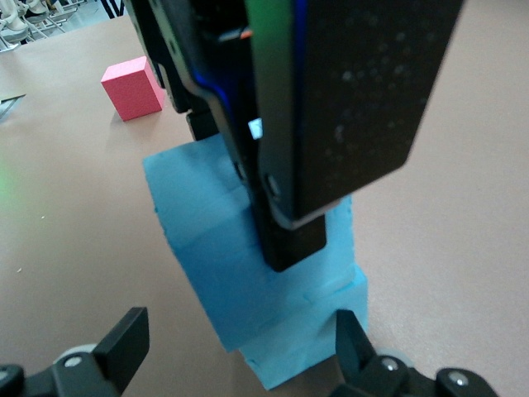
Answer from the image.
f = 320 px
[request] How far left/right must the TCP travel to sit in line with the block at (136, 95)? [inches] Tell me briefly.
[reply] 6.2 in left, roughly.
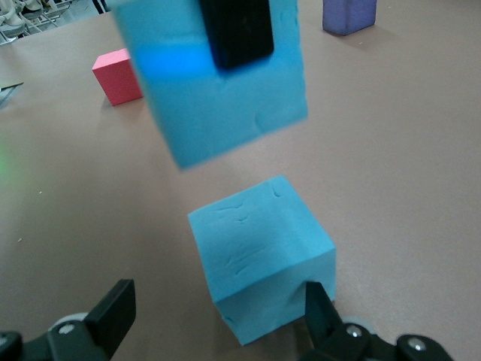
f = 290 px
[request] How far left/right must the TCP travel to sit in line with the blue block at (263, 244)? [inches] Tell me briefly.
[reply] 0.8 in right, roughly.
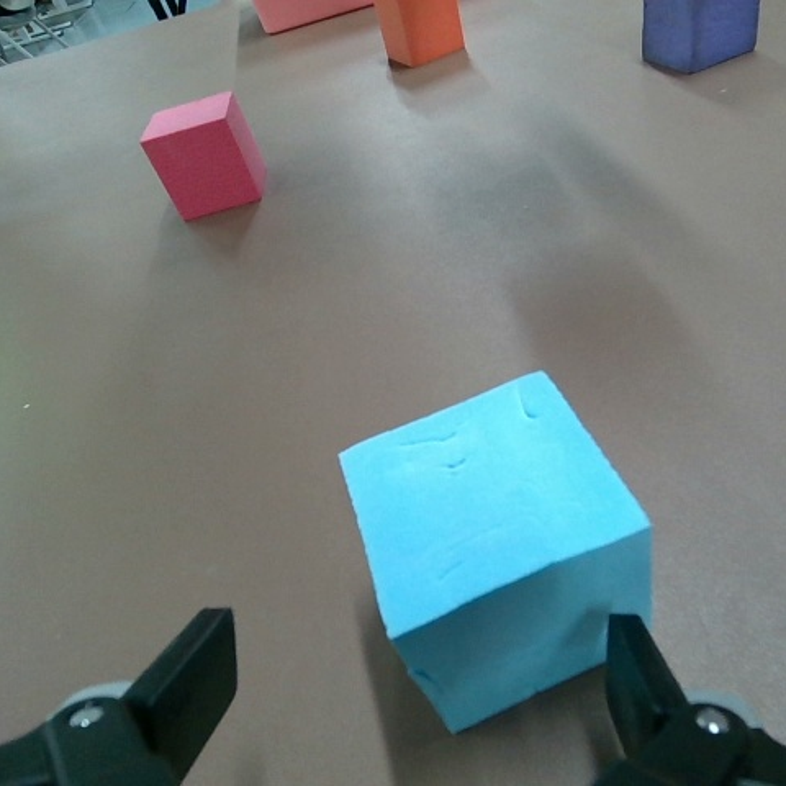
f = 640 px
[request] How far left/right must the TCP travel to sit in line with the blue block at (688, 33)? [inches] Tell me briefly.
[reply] 6.4 in right, roughly.
